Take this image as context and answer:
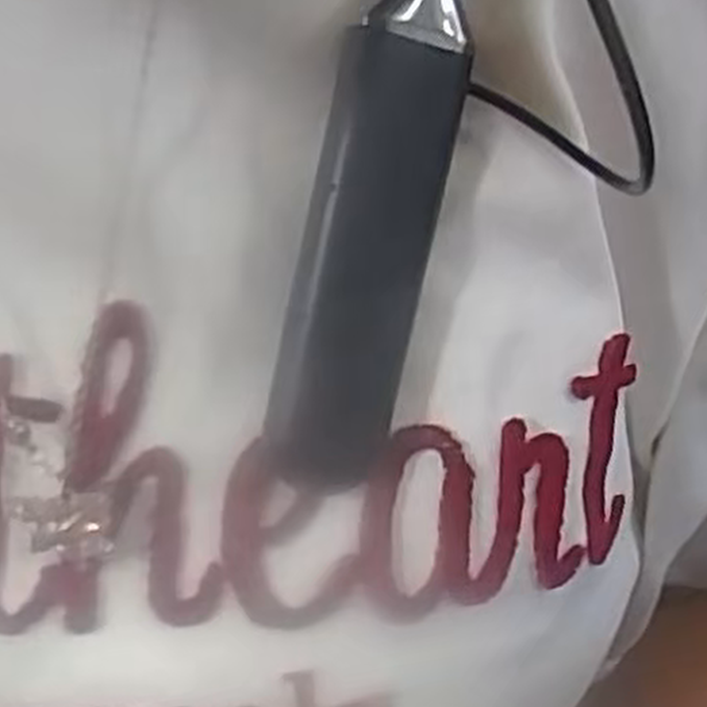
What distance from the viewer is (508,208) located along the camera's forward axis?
0.156 m

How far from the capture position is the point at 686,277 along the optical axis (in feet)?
0.586

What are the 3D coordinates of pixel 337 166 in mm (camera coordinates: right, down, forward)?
(-2, -26, 147)

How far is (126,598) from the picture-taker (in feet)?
0.521

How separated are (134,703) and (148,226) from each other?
0.070 meters

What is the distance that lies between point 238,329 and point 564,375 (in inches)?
1.97

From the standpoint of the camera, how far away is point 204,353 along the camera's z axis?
15.8 cm

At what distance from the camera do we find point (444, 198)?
0.497ft

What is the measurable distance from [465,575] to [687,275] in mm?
64

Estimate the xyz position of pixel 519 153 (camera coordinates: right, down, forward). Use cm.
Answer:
(2.4, -2.9, 15.3)

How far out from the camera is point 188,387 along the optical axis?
0.159 meters

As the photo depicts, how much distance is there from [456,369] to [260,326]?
0.097 ft

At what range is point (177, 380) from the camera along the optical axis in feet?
0.520

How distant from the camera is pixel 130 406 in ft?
0.523

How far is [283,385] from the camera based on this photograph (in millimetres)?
151

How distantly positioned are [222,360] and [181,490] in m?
0.020

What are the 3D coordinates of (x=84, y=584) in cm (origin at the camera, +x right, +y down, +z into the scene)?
(-3.9, 3.4, 15.8)
